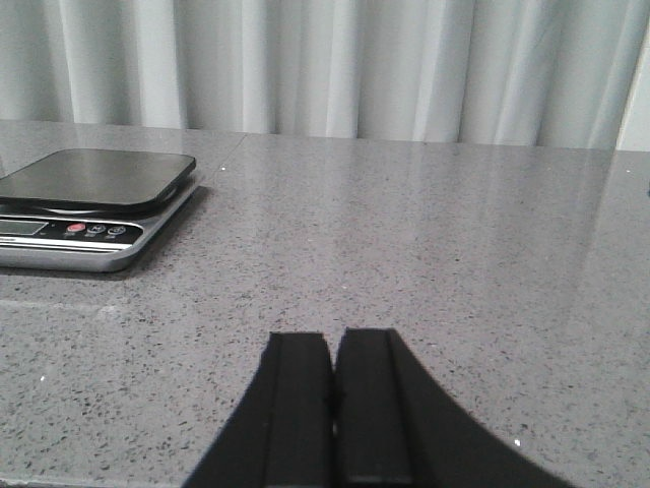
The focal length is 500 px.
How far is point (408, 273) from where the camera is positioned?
0.368m

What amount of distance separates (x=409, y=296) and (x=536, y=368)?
9.1 centimetres

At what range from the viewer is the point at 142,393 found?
0.792 ft

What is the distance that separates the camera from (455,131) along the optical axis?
78.3cm

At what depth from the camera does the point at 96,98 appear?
0.779 metres

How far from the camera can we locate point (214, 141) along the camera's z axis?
2.342 feet

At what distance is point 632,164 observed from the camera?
0.701 meters

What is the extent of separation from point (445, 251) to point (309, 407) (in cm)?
34.1

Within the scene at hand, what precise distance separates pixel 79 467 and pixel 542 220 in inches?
16.95

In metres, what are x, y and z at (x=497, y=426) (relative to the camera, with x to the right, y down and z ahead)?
(0.081, 0.090, 0.233)

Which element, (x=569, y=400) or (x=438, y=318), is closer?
(x=569, y=400)

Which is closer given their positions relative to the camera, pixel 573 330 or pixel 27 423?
pixel 27 423

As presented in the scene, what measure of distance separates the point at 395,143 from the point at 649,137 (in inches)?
15.28

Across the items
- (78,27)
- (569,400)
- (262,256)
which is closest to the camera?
(569,400)

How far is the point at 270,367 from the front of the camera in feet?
0.307

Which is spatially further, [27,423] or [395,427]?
[27,423]

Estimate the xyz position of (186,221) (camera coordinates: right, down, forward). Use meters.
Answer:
(-0.119, -0.010, 0.439)

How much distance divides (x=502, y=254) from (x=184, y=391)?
273 millimetres

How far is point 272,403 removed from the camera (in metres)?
0.083

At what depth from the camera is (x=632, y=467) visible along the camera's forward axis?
21.4cm

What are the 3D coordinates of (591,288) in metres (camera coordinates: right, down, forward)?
(0.193, 0.040, 0.360)

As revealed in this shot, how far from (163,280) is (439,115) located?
21.91 inches

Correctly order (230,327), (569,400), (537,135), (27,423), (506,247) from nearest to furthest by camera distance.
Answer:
(27,423), (569,400), (230,327), (506,247), (537,135)
